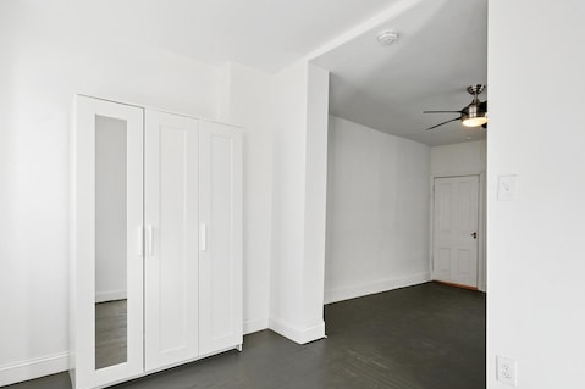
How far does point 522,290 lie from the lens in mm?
1658

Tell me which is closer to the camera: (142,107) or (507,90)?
(507,90)

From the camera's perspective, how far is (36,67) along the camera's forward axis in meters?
2.41

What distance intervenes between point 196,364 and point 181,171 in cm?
162

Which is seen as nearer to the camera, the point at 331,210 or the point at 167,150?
the point at 167,150

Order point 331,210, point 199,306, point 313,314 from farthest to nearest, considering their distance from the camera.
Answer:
1. point 331,210
2. point 313,314
3. point 199,306

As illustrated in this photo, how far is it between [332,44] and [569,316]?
254 cm

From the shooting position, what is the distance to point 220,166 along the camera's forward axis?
9.08 ft

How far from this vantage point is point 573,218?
154 cm

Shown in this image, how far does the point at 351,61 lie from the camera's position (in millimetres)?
3090

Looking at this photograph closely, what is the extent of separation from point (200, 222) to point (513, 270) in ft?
7.15

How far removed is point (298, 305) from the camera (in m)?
3.05

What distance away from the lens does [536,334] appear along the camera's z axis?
1589 millimetres

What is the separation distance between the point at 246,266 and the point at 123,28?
93.7 inches

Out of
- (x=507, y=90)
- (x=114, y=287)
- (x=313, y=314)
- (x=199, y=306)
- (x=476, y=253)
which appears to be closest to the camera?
(x=507, y=90)

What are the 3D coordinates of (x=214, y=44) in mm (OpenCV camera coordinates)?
(-712, -1337, 2915)

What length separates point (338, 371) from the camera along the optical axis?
97.3 inches

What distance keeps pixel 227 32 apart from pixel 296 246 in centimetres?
202

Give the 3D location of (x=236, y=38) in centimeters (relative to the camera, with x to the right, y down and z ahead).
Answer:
(-50, -134, 282)

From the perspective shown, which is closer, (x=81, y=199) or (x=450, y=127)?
(x=81, y=199)

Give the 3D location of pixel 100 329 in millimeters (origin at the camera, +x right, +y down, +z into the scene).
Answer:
(-1348, 955, 2096)

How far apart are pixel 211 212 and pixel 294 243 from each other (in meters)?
0.92

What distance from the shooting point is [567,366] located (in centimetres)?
149
